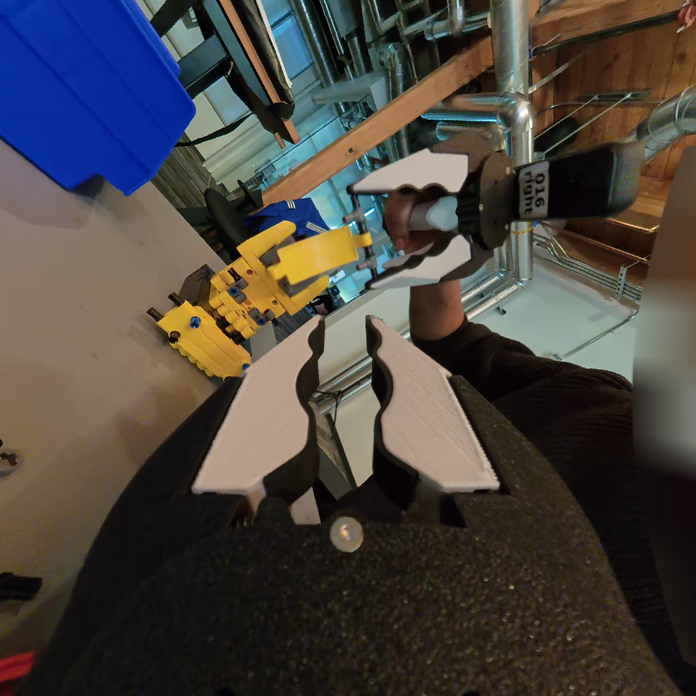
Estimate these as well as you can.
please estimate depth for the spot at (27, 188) 16.4 cm
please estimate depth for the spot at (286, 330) 394.5 cm
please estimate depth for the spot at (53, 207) 17.4 cm
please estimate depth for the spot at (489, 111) 210.2 cm
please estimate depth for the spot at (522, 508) 6.0 cm
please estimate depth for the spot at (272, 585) 4.5 cm
